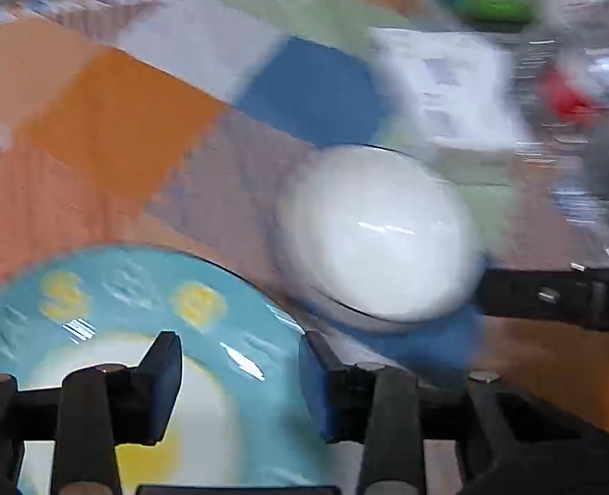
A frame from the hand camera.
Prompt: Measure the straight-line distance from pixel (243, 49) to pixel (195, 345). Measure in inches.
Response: ~11.1 inches.

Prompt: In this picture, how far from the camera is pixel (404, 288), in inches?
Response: ~11.4 inches.

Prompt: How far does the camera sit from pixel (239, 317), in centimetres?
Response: ~27.1 centimetres.

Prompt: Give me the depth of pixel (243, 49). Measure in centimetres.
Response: ~43.7 centimetres.

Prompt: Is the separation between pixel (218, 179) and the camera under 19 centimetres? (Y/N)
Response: N.

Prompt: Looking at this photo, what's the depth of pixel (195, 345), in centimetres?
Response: ~27.0 centimetres.

